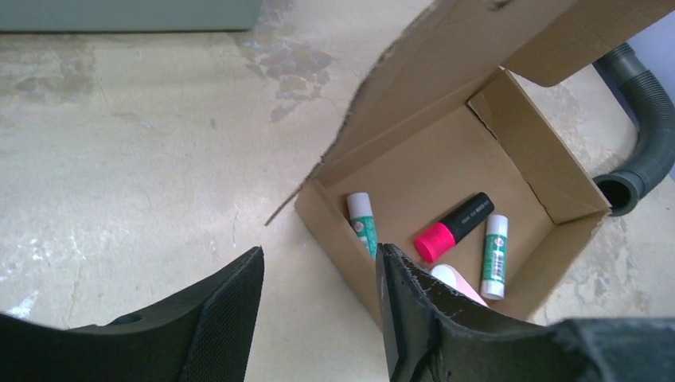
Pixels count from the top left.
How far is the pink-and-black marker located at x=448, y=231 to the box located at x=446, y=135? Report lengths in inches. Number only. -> 5.0
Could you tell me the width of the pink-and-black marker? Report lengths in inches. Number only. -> 1.0
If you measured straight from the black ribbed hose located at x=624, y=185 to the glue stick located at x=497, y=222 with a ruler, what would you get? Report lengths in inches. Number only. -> 7.3
